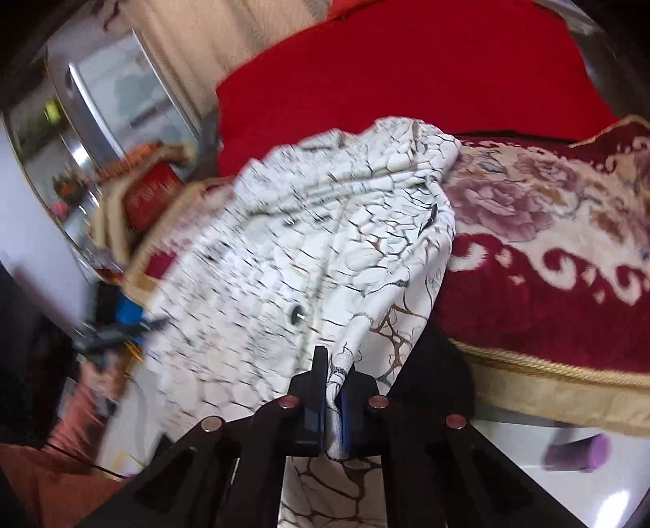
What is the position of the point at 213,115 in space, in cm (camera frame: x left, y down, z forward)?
(62.3, -91.3, 102.7)

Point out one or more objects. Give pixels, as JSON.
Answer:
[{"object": "purple cylinder", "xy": [577, 451]}]

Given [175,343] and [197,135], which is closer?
[175,343]

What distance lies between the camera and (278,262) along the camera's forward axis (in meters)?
0.293

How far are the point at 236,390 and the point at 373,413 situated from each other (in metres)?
0.183

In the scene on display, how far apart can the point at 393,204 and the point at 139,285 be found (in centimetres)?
80.4

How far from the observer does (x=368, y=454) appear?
0.220 feet

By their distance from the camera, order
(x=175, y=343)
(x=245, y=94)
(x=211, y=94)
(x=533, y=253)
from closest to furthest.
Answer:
(x=533, y=253) < (x=175, y=343) < (x=245, y=94) < (x=211, y=94)

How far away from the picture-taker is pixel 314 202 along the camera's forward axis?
0.343 m

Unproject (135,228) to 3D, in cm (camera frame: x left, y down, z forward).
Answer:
(76.2, -21.9, 75.3)

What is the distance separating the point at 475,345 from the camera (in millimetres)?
181

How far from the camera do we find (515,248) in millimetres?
203

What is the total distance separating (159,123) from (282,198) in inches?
52.81

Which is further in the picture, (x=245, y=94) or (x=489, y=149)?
(x=245, y=94)

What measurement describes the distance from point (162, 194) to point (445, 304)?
1.069 meters

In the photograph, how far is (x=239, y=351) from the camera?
0.242 m

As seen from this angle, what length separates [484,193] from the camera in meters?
0.268

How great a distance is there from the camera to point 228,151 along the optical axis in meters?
0.850
